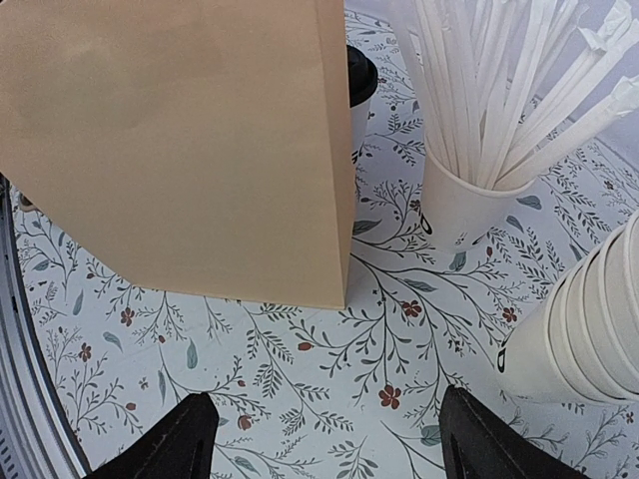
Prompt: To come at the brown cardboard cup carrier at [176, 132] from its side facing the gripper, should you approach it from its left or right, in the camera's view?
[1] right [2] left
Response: [1]

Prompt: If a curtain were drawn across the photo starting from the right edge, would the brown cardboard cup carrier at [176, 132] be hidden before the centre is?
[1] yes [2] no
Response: [2]

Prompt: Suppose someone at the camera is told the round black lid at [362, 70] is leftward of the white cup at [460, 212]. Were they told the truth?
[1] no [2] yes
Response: [2]

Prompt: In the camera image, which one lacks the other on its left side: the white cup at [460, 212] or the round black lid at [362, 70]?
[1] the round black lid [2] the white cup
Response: [1]

